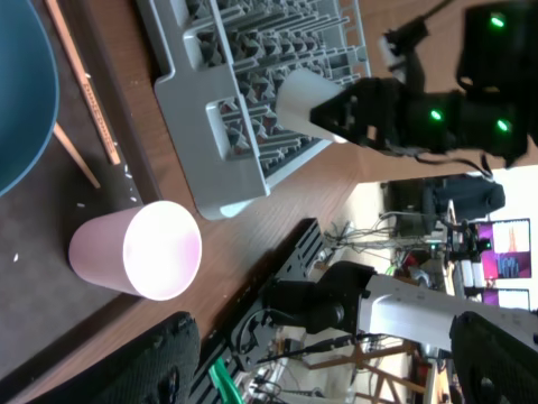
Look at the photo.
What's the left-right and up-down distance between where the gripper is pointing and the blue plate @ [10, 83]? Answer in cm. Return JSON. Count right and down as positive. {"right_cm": -22, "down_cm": -4}
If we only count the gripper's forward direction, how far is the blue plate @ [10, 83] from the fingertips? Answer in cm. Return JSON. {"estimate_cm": 19}
